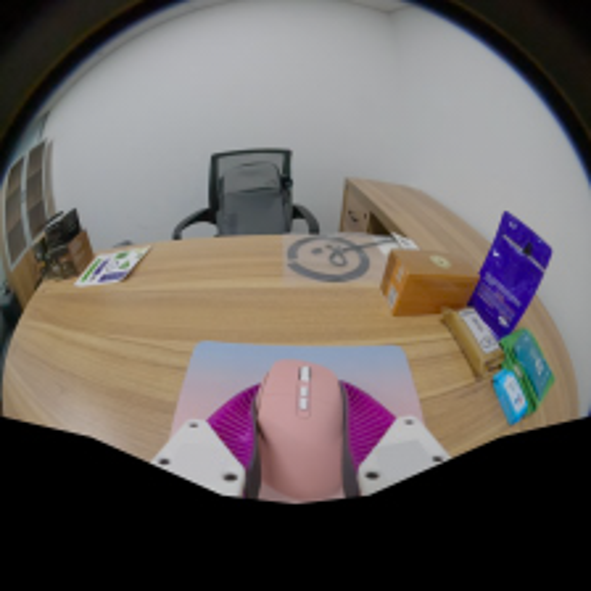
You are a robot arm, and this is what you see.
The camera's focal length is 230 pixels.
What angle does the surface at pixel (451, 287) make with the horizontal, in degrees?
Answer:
~87°.
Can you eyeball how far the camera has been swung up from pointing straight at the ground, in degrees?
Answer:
~50°.
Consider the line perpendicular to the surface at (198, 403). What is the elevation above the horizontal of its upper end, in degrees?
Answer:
~90°.
